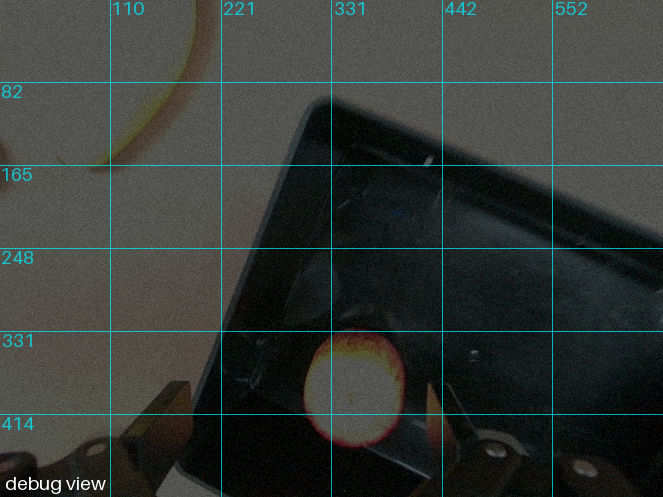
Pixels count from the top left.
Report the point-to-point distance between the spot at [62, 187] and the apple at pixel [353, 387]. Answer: 30.5 centimetres
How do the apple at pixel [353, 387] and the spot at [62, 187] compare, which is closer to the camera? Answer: the apple at pixel [353, 387]
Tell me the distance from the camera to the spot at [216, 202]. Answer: 32.6 centimetres
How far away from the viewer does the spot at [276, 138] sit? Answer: 31.0 centimetres
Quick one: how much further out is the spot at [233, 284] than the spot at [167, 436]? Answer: 20.4 centimetres
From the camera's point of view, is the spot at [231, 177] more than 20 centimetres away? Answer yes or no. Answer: yes
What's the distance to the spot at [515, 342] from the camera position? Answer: 29.5 centimetres
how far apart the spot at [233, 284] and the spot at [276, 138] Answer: 12.3 centimetres
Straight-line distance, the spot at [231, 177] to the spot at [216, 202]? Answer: 2.4 centimetres
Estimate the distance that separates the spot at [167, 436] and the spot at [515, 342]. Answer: 25.1 centimetres
